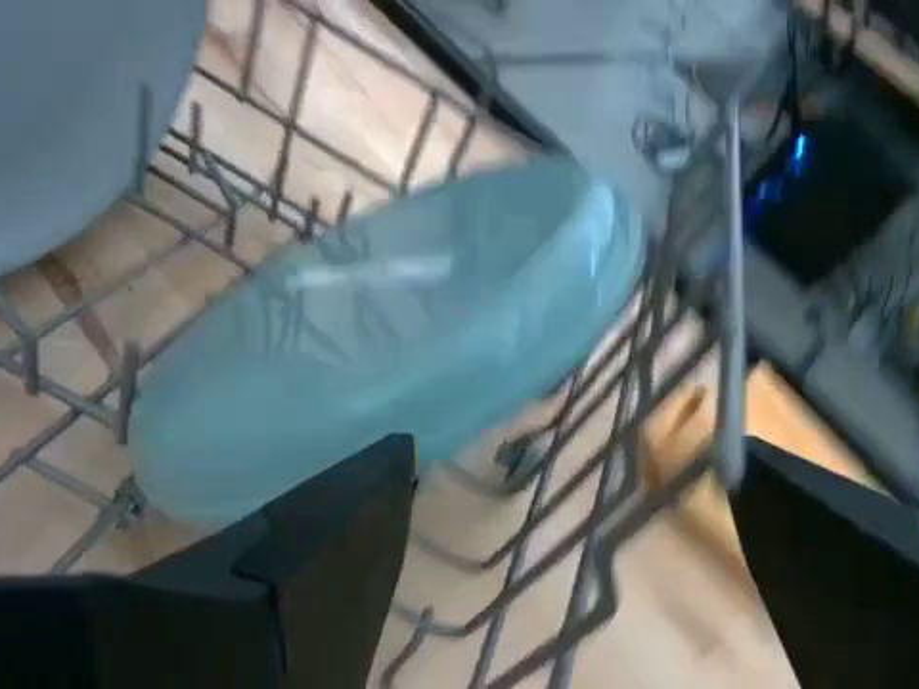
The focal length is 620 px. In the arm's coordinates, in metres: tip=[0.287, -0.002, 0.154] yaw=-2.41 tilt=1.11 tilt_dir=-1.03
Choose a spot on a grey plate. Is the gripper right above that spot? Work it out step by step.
Grey plate: pixel (23, 69)
Spot straight below the gripper: (375, 673)
Gap right in the image: about -0.174 m
Gap up in the image: about 0.163 m
Image right, in the arm's axes = (cos(yaw), sin(yaw)) = (cos(-2.41), sin(-2.41)) = (-0.744, -0.668)
Image up, in the arm's axes = (-sin(yaw), cos(yaw)) = (0.668, -0.744)
Move = gap right * image right + gap up * image up = -0.174 * (-0.744, -0.668) + 0.163 * (0.668, -0.744) = (0.238, -0.005) m
Goal = tip + move = (0.287, -0.002) + (0.238, -0.005) = (0.525, -0.007) m
Distance to move = sqrt(0.238^2 + (-0.005)^2) = 0.238 m
Lined up (within 0.02 m)? 0.238 >= 0.02, so no
